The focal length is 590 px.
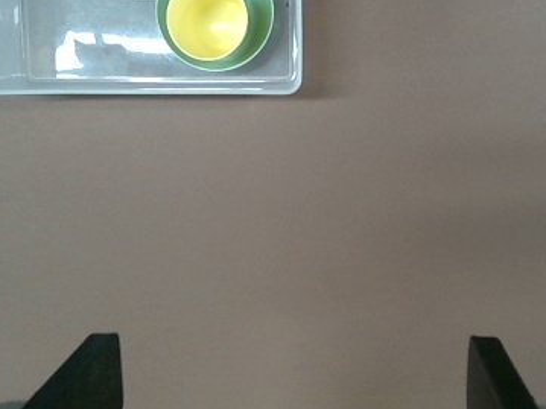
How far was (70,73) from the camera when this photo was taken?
2.145 feet

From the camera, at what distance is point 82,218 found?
684 mm

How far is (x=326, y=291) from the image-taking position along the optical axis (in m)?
0.675

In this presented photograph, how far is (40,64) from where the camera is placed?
0.655m

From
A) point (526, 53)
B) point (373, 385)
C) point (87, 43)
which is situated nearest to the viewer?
point (526, 53)

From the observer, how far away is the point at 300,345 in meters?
0.690

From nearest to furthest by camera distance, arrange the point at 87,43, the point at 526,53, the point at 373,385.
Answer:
the point at 526,53
the point at 87,43
the point at 373,385

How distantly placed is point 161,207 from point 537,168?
1.377 ft

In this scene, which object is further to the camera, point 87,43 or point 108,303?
point 108,303

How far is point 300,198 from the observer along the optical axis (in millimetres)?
657

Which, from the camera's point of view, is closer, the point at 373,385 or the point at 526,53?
the point at 526,53

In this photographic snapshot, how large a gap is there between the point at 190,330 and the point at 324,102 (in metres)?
0.300

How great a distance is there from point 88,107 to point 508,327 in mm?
532

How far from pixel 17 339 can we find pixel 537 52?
2.191ft

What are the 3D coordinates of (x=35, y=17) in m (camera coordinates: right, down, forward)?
(-0.255, -0.203, 0.645)

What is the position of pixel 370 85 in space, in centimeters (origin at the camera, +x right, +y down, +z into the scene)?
(10.6, -12.9, 62.7)

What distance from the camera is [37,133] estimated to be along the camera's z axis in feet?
2.197

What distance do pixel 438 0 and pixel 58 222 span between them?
19.12 inches

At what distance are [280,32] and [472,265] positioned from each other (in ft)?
1.100

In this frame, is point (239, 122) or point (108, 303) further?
point (108, 303)

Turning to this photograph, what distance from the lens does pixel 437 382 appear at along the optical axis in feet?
2.245

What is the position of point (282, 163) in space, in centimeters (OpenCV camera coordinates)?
(1.1, -4.6, 65.1)

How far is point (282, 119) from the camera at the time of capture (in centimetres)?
64.3
